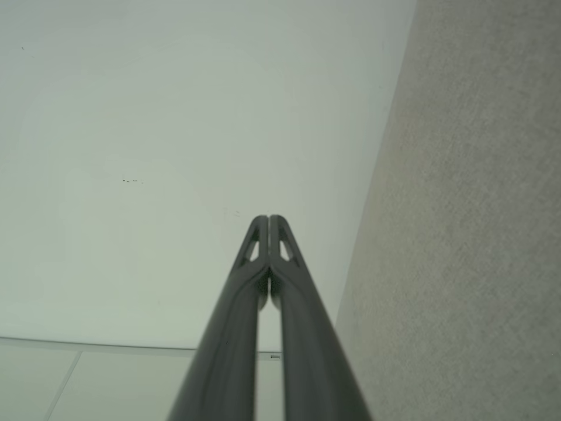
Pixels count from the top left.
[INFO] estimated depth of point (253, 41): 485 mm
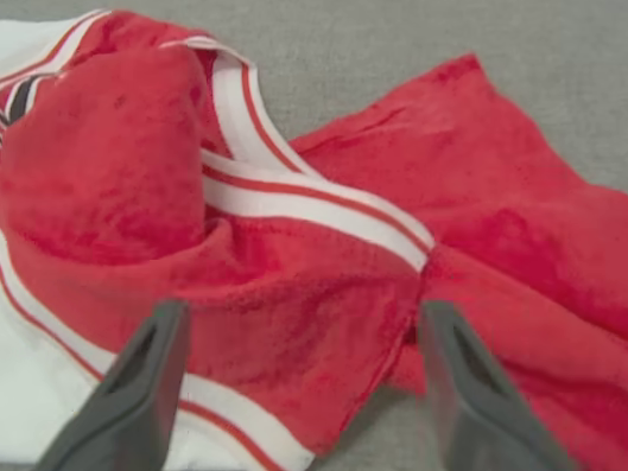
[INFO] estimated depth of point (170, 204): 157 mm
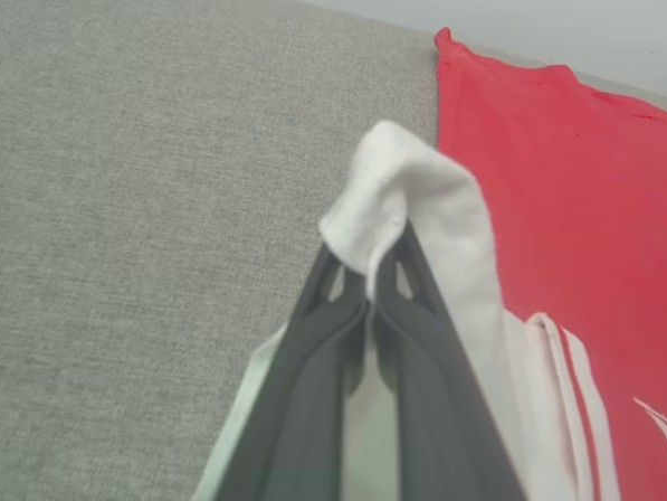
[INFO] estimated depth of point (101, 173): 227 mm
